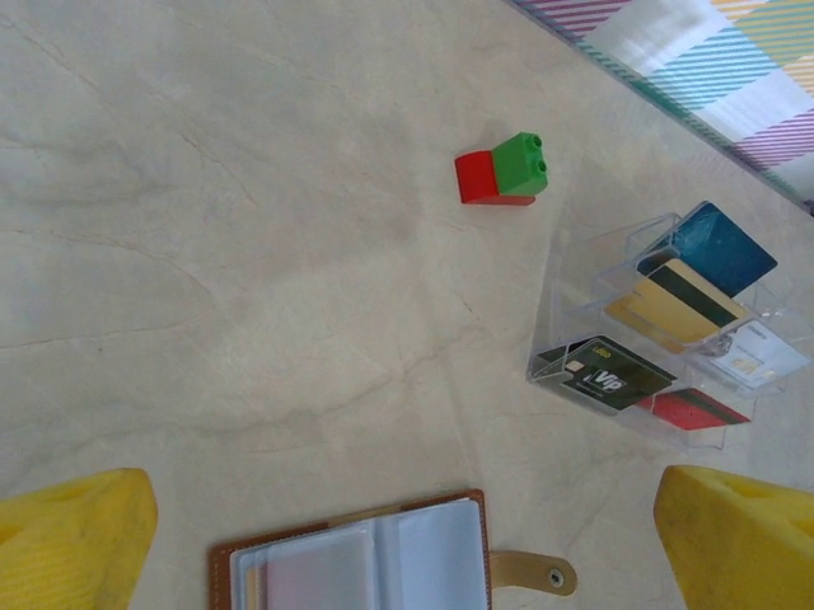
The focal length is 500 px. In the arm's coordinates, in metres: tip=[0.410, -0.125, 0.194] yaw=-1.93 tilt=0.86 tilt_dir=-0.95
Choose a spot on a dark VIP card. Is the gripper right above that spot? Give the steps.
Dark VIP card: pixel (608, 374)
Where the gripper would land: (202, 452)
Error right in the picture ≈ 0.252 m
Error up in the picture ≈ 0.044 m
Picture right, in the arm's axes = (cos(yaw), sin(yaw)) = (cos(-1.93), sin(-1.93)) = (-0.352, -0.936)
Picture up, in the arm's axes = (-sin(yaw), cos(yaw)) = (0.936, -0.352)
Move = error right · picture right + error up · picture up = 0.252 · (-0.352, -0.936) + 0.044 · (0.936, -0.352) = (-0.048, -0.251) m
New position = tip + move = (0.410, -0.125) + (-0.048, -0.251) = (0.362, -0.376) m
Distance to move = √((-0.048)² + (-0.251)²) = 0.256 m
Lined up (within 0.02 m)? 0.256 ≥ 0.02, so no
